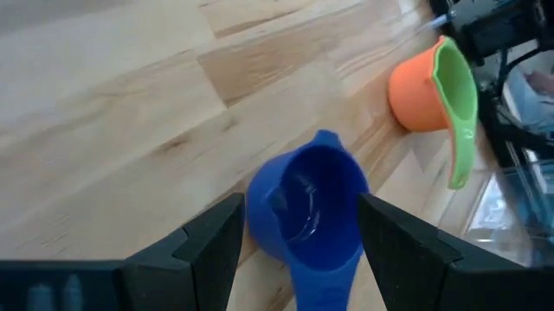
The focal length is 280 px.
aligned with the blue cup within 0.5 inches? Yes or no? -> no
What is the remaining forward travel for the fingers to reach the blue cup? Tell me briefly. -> Around 3.4 inches to go.
